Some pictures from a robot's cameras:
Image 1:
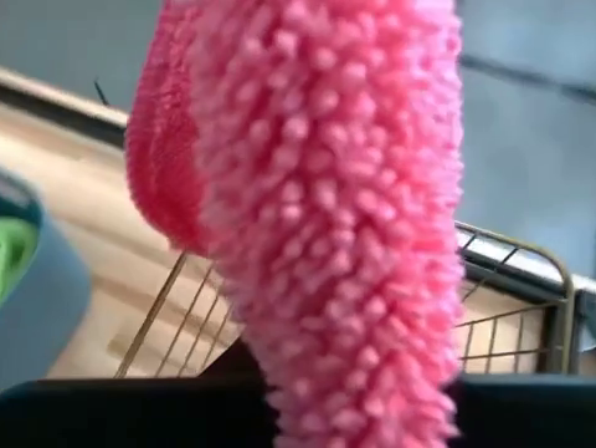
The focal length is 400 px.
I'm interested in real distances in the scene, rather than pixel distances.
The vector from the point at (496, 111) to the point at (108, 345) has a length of 6 ft.
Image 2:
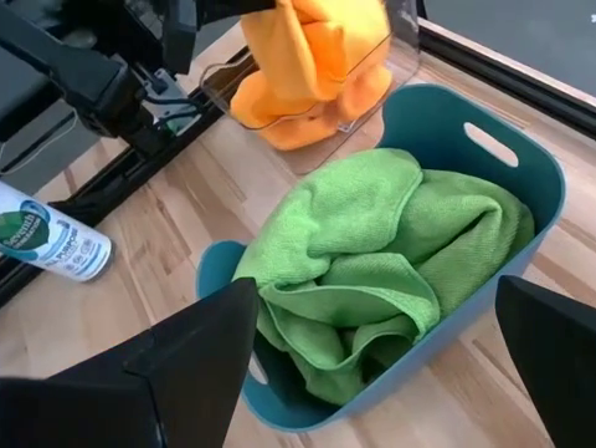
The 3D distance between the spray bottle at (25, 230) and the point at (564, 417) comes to 2 ft.
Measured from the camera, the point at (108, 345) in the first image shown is 1 ft away.
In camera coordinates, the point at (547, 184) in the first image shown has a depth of 5 ft.
